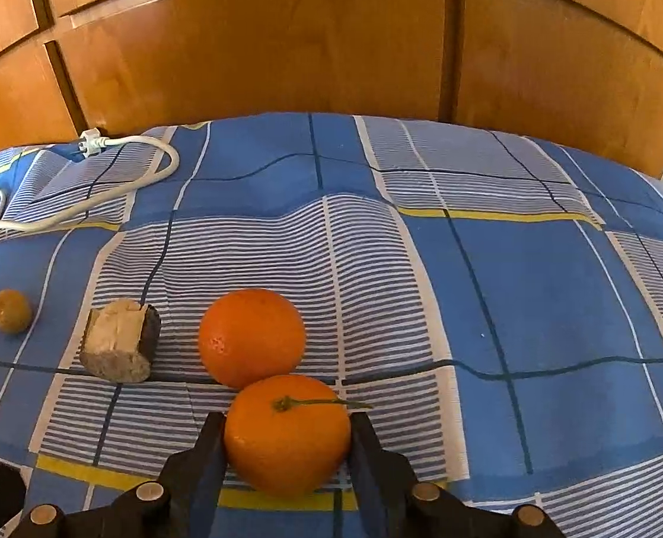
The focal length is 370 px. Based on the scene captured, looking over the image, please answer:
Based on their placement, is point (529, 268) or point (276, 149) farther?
point (276, 149)

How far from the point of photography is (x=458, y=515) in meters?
0.06

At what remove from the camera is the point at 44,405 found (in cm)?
12.0

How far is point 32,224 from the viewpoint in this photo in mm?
184

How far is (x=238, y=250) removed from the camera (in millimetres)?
185

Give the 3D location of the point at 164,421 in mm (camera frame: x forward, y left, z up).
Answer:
(120, 63, -57)

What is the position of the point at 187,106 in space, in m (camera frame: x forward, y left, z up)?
(0.320, 0.137, 0.168)

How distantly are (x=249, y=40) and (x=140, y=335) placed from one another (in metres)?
0.29

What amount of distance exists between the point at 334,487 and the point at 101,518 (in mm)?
75

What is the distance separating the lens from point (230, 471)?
10.7 centimetres

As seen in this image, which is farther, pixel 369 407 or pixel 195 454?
pixel 369 407

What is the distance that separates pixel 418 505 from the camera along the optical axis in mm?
66

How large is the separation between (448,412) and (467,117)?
0.33 meters

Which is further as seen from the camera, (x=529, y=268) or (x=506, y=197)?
(x=506, y=197)

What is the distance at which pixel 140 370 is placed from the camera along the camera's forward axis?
12.5 centimetres

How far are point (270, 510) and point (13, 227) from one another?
0.24m

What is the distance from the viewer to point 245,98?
32.2cm

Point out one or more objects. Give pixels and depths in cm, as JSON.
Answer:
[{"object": "cut brown chunk", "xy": [120, 348], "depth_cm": 11.7}, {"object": "kiwi", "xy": [11, 311], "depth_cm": 14.1}, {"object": "blue checked cover", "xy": [501, 279], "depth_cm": 17.4}]
